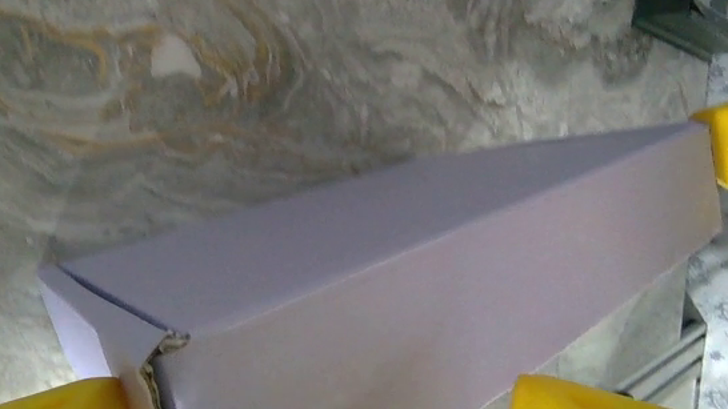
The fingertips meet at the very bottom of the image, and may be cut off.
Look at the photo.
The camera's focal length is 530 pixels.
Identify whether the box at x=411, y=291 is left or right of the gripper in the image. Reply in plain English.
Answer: The lateral correction needed for the box at x=411, y=291 is to the right.
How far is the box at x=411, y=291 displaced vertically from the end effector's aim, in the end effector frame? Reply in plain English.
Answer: In the tool frame, the up-or-down offset from the tool line to the box at x=411, y=291 is 1.3cm up.
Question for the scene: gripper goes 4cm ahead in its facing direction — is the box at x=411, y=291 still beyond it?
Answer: Nope
